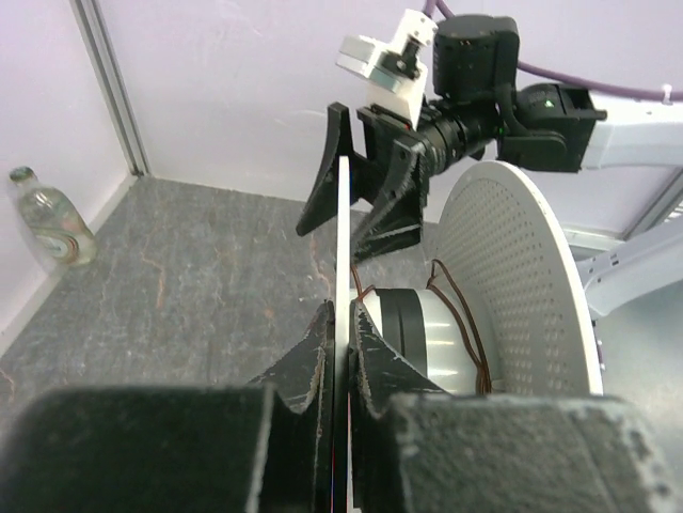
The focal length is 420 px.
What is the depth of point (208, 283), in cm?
67.6
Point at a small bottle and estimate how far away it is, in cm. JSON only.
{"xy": [48, 213], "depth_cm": 59.7}
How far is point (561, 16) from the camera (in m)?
0.582
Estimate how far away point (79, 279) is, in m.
0.657
